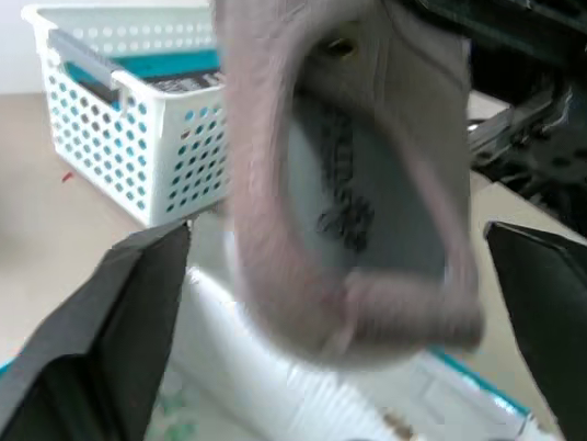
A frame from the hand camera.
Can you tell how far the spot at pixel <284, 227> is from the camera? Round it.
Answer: It's 7 cm away.
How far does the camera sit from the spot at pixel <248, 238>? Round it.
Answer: It's about 7 cm away.
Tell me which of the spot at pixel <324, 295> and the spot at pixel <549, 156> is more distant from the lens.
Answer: That's the spot at pixel <549, 156>.
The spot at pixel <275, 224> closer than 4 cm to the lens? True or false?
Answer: false
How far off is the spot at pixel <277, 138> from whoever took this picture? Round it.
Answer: About 8 cm from the camera.
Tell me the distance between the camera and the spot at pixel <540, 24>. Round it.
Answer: It's roughly 9 cm from the lens.
